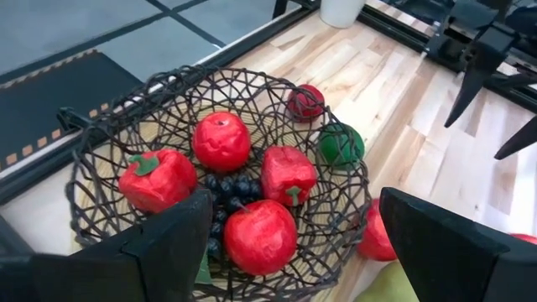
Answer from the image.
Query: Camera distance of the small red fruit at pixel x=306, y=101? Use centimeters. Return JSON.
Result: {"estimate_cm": 38.1}
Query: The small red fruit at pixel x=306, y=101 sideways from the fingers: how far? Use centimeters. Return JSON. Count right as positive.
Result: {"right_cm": 3.8}
